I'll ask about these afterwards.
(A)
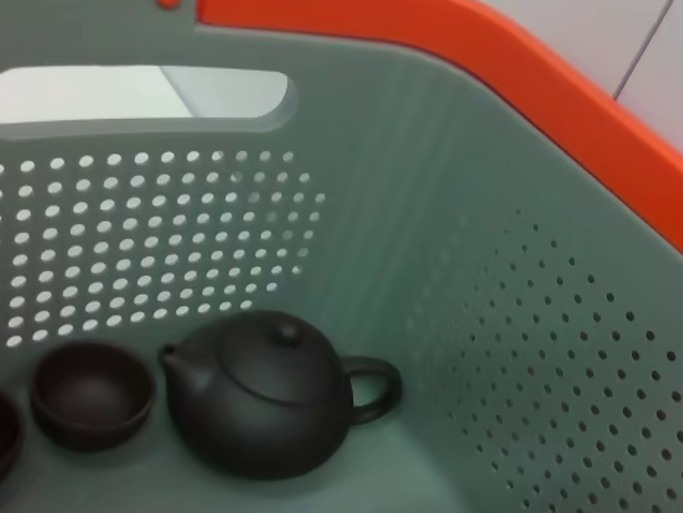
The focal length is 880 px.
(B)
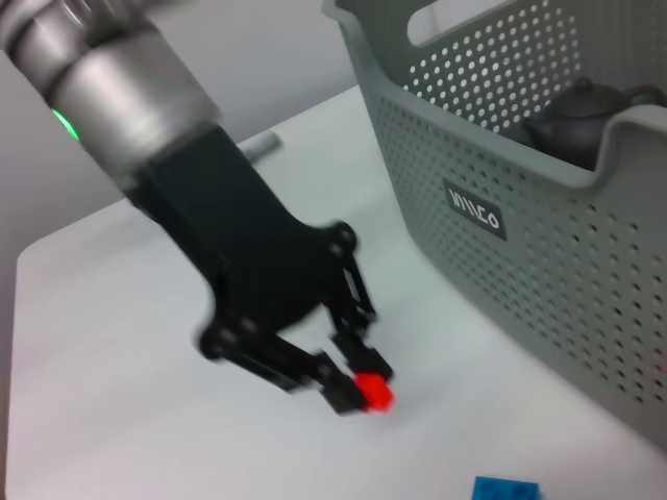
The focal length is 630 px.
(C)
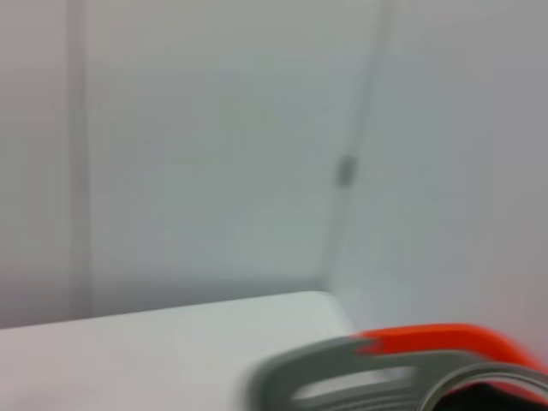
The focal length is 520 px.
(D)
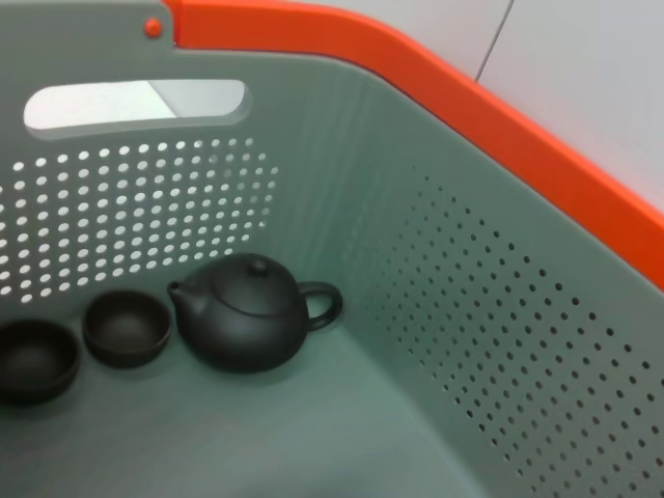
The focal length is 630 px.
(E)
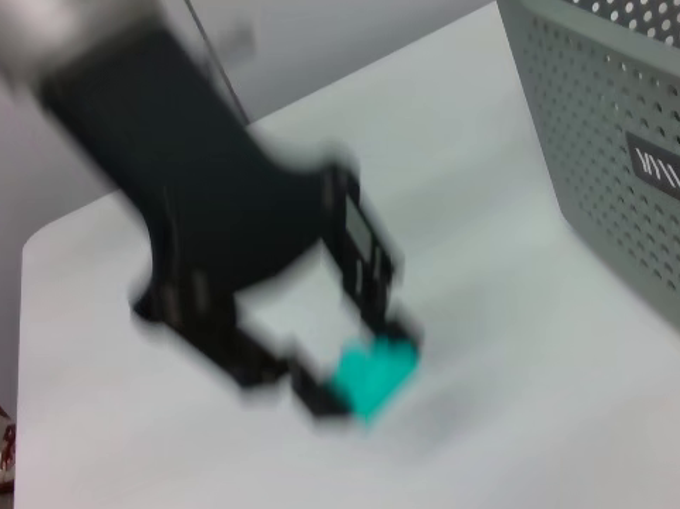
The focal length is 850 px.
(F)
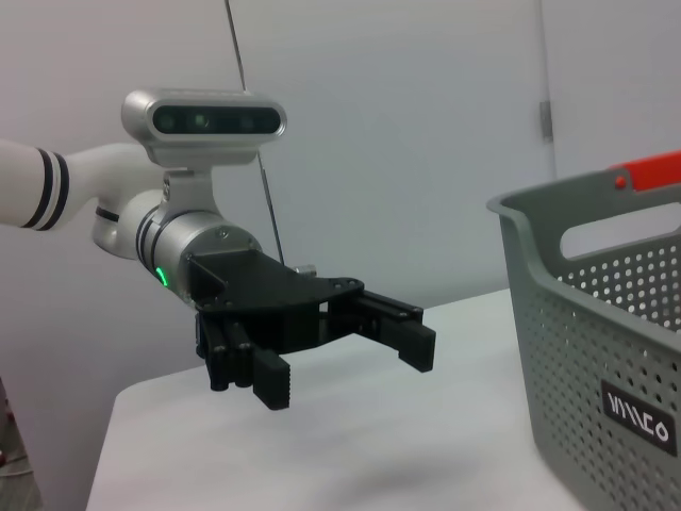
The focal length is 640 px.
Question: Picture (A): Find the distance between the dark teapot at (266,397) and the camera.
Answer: Roughly 13.8 inches.

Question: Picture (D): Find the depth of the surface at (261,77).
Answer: Roughly 13.2 inches.

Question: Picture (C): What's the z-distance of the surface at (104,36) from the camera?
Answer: Roughly 22.8 inches.

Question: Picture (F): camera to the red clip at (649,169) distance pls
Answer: Roughly 19.7 inches.

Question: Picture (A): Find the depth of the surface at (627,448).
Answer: Roughly 12.7 inches.

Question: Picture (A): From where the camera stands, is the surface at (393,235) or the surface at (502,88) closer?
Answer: The surface at (502,88).

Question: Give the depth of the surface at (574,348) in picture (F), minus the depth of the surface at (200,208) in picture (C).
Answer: -13.5 inches.

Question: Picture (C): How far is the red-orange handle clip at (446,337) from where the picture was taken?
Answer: Roughly 18.5 inches.

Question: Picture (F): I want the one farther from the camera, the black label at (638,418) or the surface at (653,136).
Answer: The surface at (653,136).

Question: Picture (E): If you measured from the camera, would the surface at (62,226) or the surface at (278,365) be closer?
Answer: The surface at (278,365).

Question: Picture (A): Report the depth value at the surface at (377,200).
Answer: Roughly 15.3 inches.

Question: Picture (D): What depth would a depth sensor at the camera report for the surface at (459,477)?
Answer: Roughly 14.3 inches.

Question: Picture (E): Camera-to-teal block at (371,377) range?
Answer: Roughly 13.4 inches.

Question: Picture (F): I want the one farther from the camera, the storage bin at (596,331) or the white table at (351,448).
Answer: The white table.

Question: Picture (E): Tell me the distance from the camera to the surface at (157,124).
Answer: Roughly 11.1 inches.

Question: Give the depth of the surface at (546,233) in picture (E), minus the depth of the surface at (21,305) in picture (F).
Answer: -12.5 inches.

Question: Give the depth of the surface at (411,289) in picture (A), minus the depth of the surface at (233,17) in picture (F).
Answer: -13.2 inches.

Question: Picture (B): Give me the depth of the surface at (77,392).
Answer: Roughly 19.7 inches.

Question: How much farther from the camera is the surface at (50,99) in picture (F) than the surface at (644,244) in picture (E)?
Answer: 14.3 inches.

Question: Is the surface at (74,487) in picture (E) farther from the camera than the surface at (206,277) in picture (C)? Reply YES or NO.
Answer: NO.

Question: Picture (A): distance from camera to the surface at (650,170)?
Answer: Roughly 11.8 inches.

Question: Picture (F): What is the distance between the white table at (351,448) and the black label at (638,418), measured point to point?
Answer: Roughly 10.4 inches.

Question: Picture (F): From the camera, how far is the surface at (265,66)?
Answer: Roughly 29.7 inches.

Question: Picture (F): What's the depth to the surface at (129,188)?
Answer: Roughly 18.9 inches.

